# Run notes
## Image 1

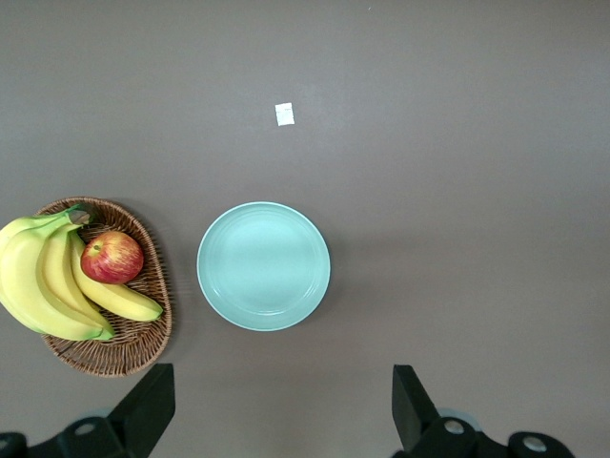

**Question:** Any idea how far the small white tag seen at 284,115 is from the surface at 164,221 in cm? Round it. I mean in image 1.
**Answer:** 24 centimetres

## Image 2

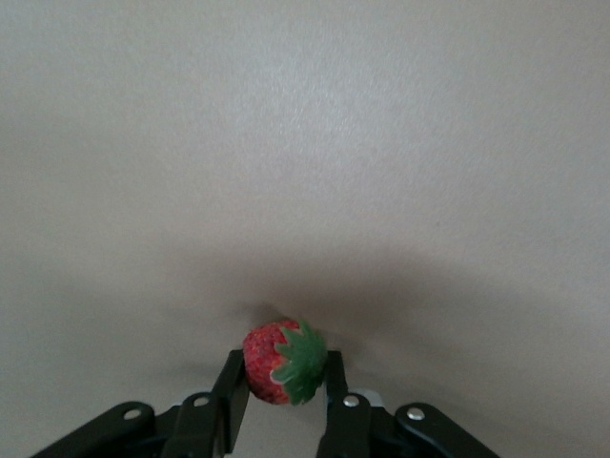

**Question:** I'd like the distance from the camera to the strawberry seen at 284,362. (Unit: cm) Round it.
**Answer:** 13 centimetres

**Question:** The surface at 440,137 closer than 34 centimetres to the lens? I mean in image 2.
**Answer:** yes

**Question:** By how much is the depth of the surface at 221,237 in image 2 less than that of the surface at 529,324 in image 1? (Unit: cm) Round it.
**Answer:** 43 centimetres

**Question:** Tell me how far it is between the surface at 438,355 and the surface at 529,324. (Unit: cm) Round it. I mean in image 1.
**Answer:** 15 centimetres

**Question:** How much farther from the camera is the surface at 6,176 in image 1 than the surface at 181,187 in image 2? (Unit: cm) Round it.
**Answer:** 39 centimetres

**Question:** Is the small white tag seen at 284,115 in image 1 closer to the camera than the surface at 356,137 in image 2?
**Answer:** no

